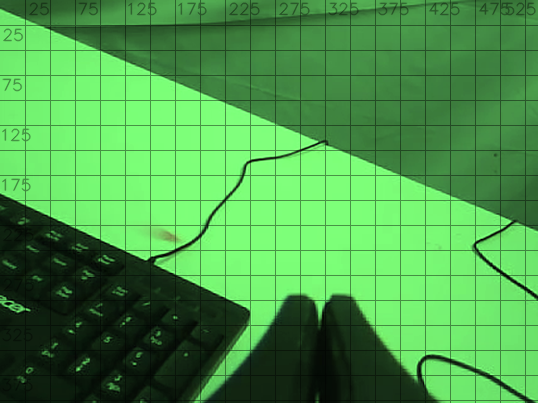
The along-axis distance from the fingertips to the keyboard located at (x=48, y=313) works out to 20 centimetres.
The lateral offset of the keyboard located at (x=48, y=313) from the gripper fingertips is 14 centimetres to the left.
